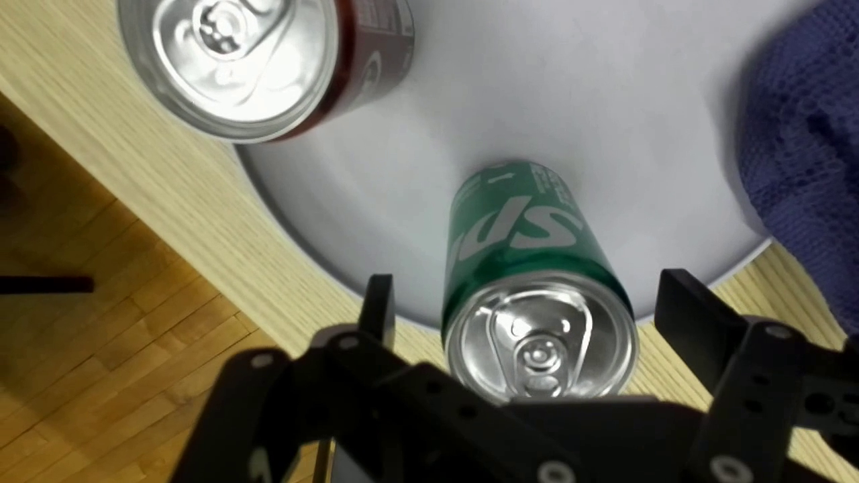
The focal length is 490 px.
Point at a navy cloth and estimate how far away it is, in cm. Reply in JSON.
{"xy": [800, 123], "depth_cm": 18.1}
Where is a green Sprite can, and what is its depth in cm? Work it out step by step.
Pixel: (538, 324)
Edges: (445, 286), (614, 275)
Size in the image = sqrt((614 - 445)^2 + (286 - 275)^2) = 169 px
Real size ≈ 4.8 cm
Distance from the camera = focal length * real size / size in the image = 490 * 4.8 / 169 = 13.9 cm
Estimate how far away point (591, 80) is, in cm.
20.9
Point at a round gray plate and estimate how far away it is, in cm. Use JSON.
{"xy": [586, 86], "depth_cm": 21.0}
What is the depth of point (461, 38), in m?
0.207
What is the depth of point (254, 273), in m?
0.261
